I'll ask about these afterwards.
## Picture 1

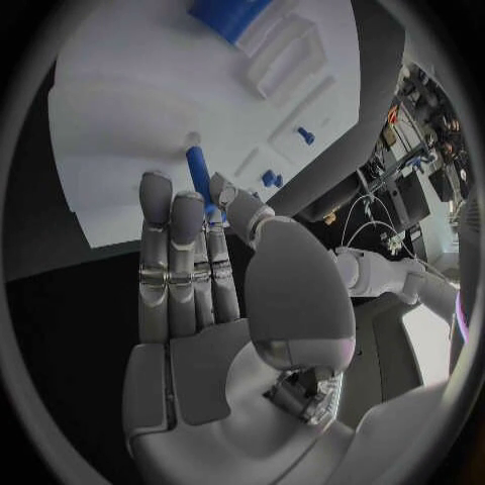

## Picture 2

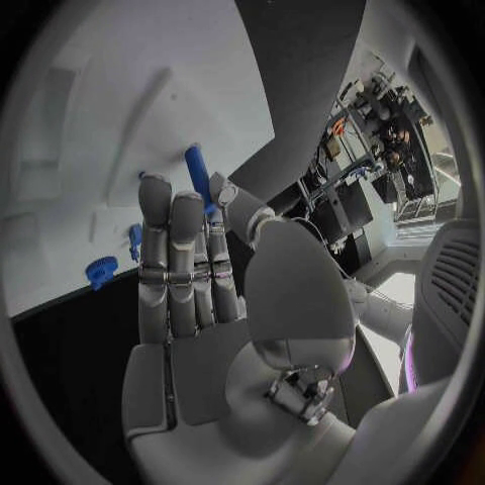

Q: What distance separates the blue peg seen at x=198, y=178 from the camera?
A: 0.105 m
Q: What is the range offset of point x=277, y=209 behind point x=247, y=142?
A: 1.057 m
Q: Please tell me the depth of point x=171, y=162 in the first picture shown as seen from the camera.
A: 0.123 m
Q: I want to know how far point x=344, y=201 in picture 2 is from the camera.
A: 0.886 m
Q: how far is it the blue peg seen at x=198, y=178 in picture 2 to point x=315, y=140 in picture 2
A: 0.309 m
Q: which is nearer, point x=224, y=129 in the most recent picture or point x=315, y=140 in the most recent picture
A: Point x=224, y=129 in the most recent picture
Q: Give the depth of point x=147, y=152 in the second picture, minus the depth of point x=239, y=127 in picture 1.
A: -0.045 m
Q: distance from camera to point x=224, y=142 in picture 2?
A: 0.134 m
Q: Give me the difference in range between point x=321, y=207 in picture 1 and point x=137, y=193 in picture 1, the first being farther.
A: 1.058 m
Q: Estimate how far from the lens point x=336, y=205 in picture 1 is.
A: 1.121 m
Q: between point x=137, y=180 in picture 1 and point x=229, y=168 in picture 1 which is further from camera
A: Point x=229, y=168 in picture 1
